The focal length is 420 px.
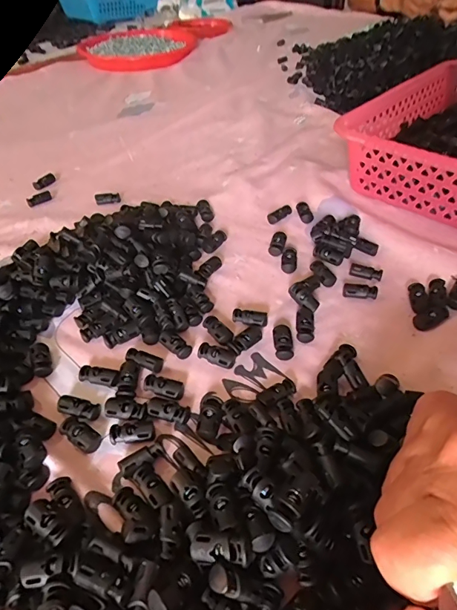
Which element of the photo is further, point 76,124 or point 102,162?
point 76,124

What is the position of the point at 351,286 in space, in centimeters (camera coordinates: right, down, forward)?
(10.3, -1.5, 35.4)

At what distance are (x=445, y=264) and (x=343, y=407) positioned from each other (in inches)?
7.05

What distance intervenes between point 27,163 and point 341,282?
0.438 m

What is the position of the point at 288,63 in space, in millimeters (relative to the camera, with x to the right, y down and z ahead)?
(115, -459, 804)

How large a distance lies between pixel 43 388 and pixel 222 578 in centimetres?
18.4

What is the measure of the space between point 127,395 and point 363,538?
0.544ft

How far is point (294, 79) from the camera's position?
2.408 feet

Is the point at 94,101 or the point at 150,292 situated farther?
the point at 94,101

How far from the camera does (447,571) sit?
0.141 m

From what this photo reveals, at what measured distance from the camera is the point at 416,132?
0.495 meters

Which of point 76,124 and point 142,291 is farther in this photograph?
point 76,124

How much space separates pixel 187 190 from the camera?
49.4 cm

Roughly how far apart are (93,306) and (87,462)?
0.133 meters

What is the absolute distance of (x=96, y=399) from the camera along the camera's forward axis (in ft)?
0.960

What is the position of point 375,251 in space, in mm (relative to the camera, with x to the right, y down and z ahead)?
(135, -50, 390)

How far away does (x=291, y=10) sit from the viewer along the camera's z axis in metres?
1.163

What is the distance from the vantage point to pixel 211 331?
0.327 meters

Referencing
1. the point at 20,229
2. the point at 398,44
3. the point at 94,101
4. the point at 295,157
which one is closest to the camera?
the point at 20,229

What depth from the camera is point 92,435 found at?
0.268 metres

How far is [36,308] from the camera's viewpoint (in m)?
0.343

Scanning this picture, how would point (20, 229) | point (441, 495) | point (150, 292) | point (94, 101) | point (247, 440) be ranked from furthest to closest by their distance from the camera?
point (94, 101)
point (20, 229)
point (150, 292)
point (247, 440)
point (441, 495)

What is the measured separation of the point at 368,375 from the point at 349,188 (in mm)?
255
